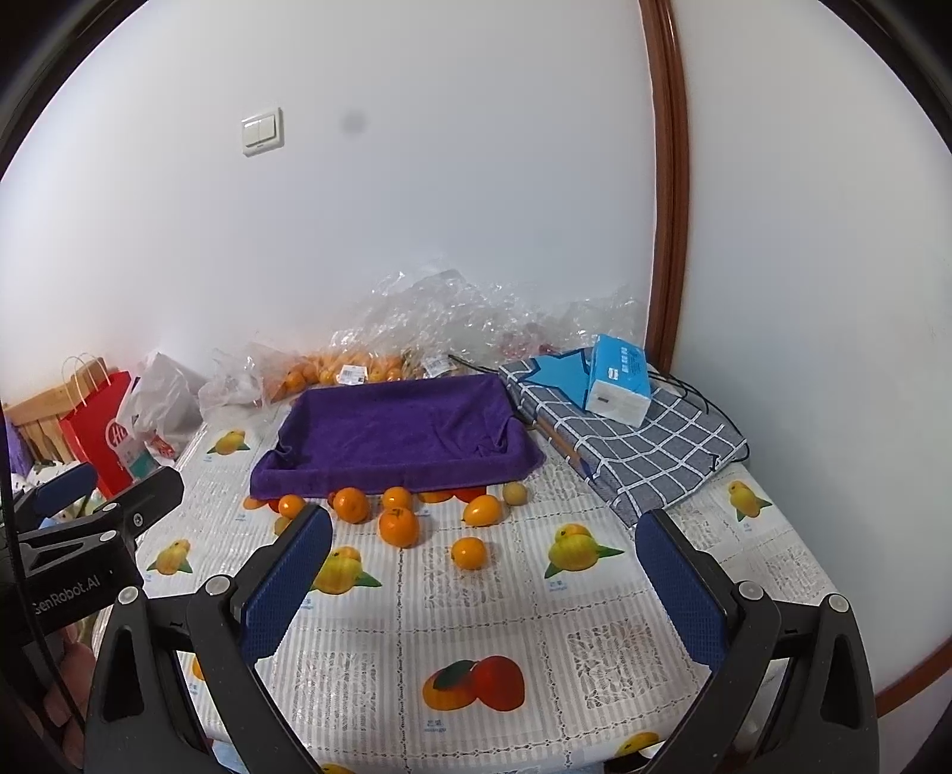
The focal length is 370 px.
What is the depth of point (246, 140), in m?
0.455
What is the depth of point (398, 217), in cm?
60.2
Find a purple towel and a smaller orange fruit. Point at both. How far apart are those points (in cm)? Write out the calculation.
Purple towel: at (428, 433), depth: about 51.4 cm
Smaller orange fruit: at (467, 552), depth: about 32.5 cm
Difference in the image plane: about 11.6 cm
Depth difference = 51.4 - 32.5 = 18.9 cm
Straight-line distance = sqrt(difference in the image plane^2 + depth difference^2) = sqrt(11.6^2 + 18.9^2) = 22.2 cm
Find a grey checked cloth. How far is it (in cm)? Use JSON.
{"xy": [649, 466], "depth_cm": 41.1}
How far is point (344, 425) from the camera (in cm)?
53.8
